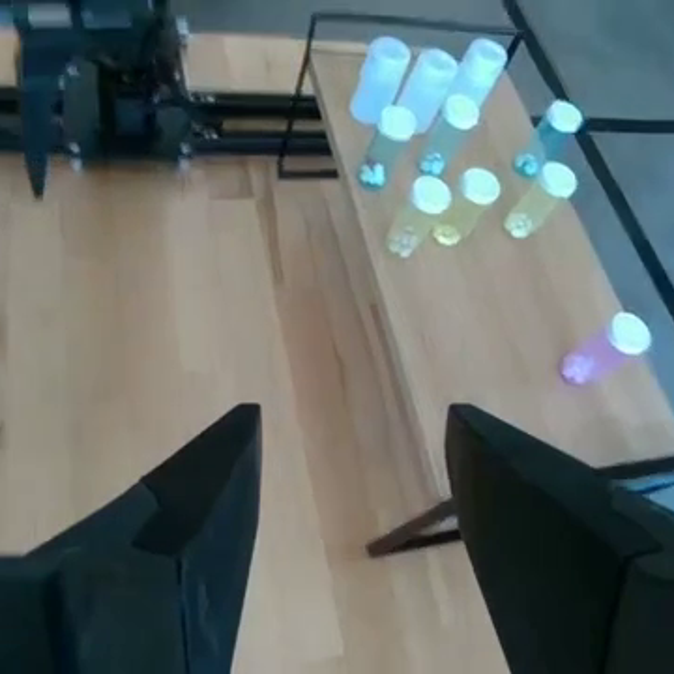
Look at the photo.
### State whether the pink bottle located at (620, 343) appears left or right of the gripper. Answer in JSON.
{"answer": "right"}

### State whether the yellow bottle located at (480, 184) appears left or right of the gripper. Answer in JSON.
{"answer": "right"}

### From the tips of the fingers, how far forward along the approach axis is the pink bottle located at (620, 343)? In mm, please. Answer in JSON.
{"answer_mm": 254}

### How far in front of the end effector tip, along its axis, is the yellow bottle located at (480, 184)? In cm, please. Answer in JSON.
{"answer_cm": 32.3}

